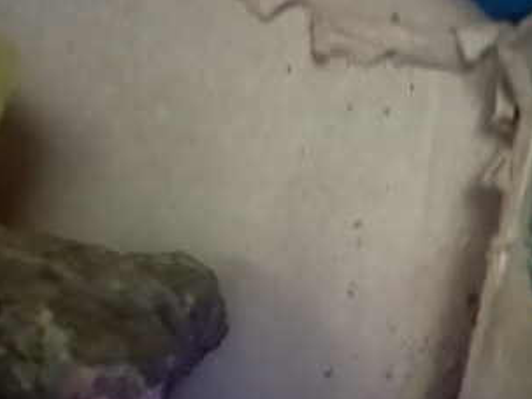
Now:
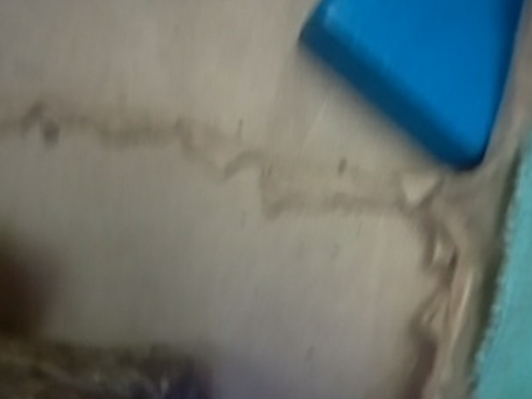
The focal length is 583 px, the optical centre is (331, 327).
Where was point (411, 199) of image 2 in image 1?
[469, 55]
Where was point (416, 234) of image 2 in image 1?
[473, 94]
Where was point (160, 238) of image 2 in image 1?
[198, 87]
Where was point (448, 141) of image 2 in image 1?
out of view
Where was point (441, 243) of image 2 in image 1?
[502, 99]
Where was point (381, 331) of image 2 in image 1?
[433, 203]
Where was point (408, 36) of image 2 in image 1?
out of view
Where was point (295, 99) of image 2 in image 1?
out of view
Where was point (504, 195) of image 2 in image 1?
out of view
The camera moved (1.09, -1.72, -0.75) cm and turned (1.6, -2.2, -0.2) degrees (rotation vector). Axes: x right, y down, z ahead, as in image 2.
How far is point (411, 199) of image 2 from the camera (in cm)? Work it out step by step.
In image 1: (469, 55)
Lens distortion: too large to triangulate
Estimated depth: about 9.2 cm
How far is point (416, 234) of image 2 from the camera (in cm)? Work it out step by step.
In image 1: (473, 94)
Lens distortion: small
With the camera's turn undone = (473, 94) rotated by (-1.6, 2.2, 0.2) degrees = (496, 111)
Parallax in y = 111 - 234 = -123 px
Pixels from centre = 111 - 327 = -216 px
Depth = (focal length * move down - pixels from centre * move ahead) / parallax = (583 * (-1.72) - (-216) * (-0.75)) / (-123) = (-1002.76 - 162) / (-123) = -1164.76 / (-123) = 9.5 cm
